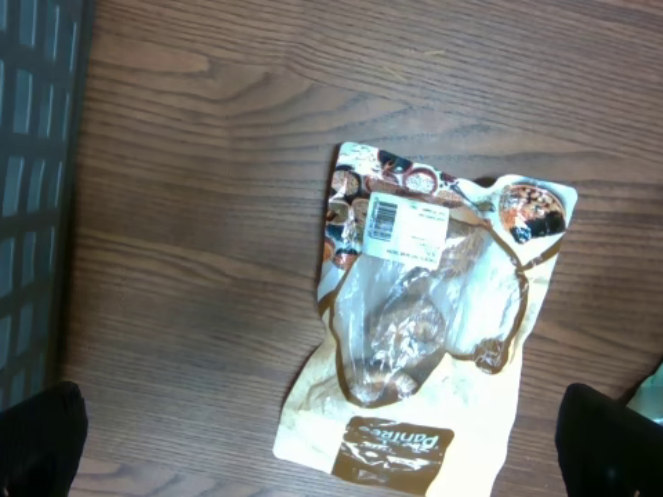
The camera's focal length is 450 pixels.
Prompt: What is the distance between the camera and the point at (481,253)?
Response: 292 mm.

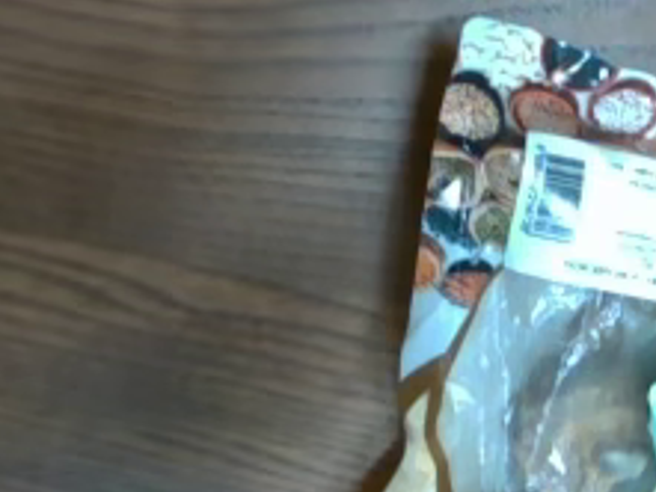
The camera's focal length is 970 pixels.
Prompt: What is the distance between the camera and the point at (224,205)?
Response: 300 mm.

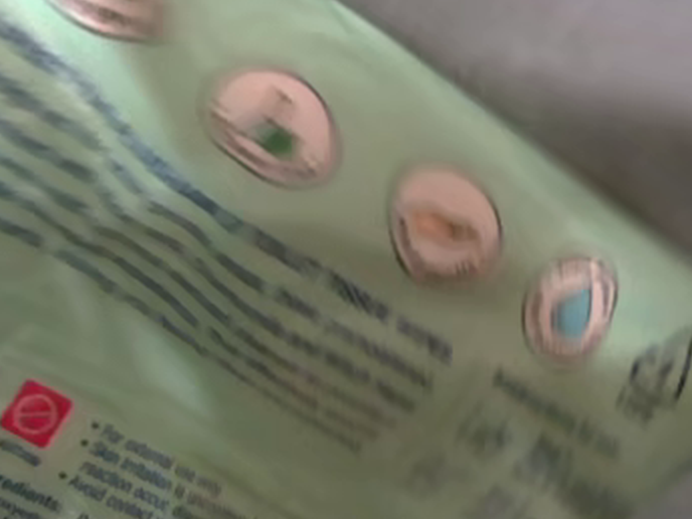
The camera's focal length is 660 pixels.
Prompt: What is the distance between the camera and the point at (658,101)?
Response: 88 mm.

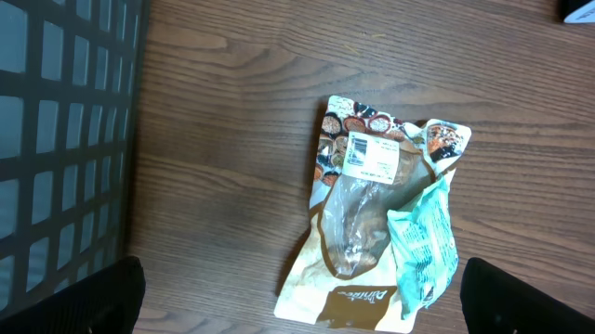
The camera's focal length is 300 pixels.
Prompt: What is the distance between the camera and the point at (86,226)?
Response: 212 mm.

